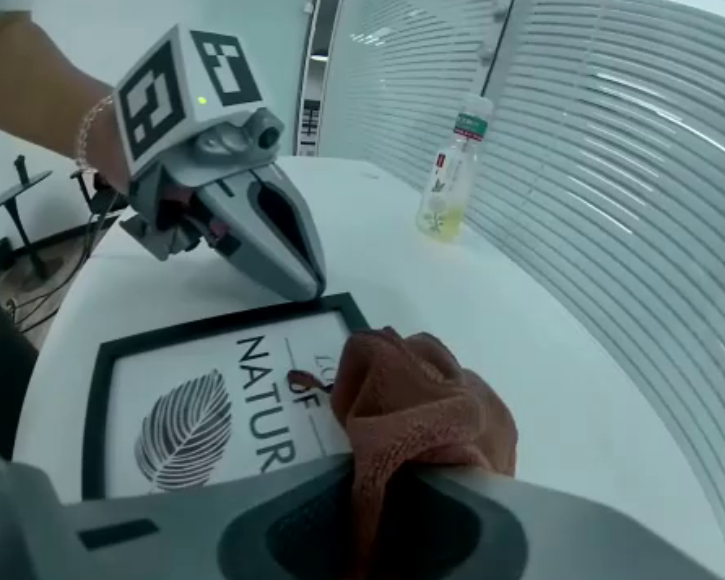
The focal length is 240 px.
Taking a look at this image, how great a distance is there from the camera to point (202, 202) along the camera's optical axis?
14.1cm

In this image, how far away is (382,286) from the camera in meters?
0.256

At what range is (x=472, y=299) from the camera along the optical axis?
0.879 ft

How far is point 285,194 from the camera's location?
0.198m

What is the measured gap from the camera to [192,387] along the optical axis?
132 millimetres

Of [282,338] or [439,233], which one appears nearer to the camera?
[282,338]

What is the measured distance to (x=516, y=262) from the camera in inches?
15.38

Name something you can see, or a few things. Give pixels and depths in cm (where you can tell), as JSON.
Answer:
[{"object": "white table", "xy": [543, 330], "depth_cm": 24.8}, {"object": "brown cloth", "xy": [418, 410]}]

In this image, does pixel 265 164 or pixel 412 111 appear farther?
pixel 412 111

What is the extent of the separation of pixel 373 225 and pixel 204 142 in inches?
10.71

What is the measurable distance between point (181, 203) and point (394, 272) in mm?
211

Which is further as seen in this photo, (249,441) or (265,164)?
(265,164)

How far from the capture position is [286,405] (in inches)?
5.28

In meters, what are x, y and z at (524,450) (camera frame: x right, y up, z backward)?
(0.117, -0.112, -0.131)

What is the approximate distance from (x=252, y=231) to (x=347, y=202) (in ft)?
1.023

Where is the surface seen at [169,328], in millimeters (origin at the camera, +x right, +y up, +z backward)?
(-147, -24, -161)

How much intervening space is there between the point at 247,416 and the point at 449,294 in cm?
22.8

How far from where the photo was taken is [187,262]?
239 mm
